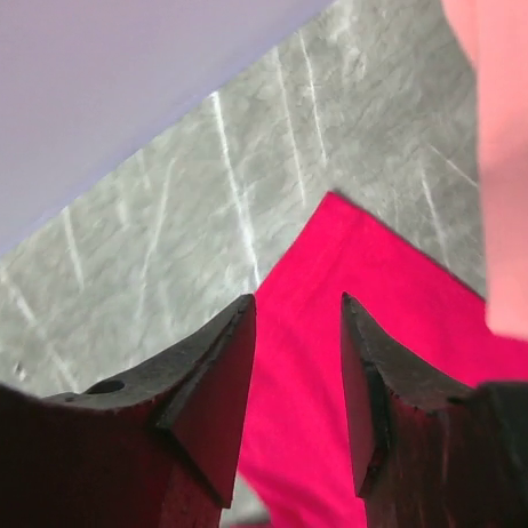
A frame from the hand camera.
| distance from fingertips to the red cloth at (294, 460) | 18.0 centimeters. |
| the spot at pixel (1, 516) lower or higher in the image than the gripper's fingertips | Lower. |
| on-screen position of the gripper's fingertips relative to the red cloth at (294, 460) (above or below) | Above. |
